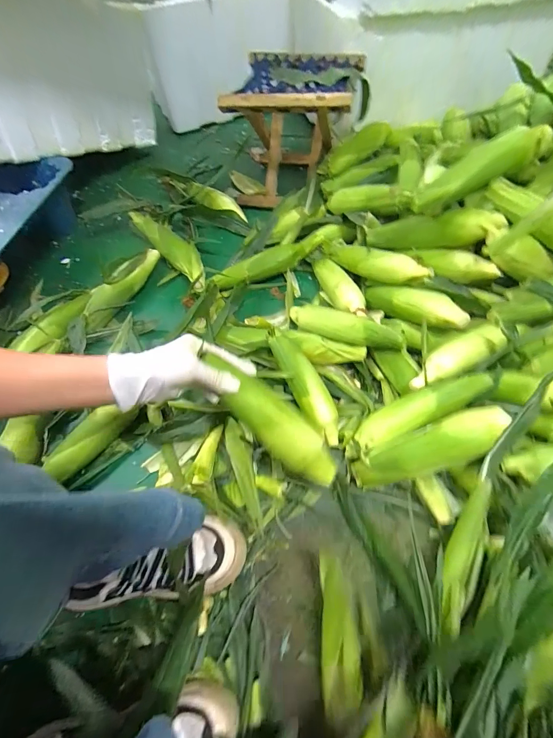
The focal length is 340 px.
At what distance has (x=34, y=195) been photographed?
0.775 meters

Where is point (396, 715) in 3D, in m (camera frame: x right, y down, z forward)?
(0.118, 0.338, 0.325)

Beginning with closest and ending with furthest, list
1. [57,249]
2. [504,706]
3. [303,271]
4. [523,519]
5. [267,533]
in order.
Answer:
1. [504,706]
2. [523,519]
3. [267,533]
4. [303,271]
5. [57,249]

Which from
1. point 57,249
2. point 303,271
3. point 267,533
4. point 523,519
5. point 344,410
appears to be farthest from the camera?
point 57,249

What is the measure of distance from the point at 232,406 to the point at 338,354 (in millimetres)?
252

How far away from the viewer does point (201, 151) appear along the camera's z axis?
3.484 ft

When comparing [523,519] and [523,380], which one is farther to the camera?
[523,380]

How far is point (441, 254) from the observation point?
23.23 inches

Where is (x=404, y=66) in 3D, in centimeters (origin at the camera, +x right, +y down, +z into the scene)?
(34.9, -82.3, 90.5)

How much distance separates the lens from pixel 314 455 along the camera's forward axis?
43.1cm

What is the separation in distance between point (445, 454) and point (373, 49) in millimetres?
978

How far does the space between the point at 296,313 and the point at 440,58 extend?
0.873m

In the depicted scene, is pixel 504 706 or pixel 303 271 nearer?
pixel 504 706

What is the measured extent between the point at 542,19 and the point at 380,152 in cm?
56.6

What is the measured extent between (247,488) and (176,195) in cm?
79.4

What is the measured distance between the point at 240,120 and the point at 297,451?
115.0 centimetres

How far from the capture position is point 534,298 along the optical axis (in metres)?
0.500

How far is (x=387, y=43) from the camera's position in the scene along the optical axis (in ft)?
2.674

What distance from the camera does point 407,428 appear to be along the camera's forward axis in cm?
48.6

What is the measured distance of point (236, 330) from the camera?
2.114 ft

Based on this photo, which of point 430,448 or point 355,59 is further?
point 355,59

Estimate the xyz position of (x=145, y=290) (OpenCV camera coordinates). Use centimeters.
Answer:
(-29.5, -17.6, 76.8)

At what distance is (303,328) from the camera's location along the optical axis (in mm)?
647
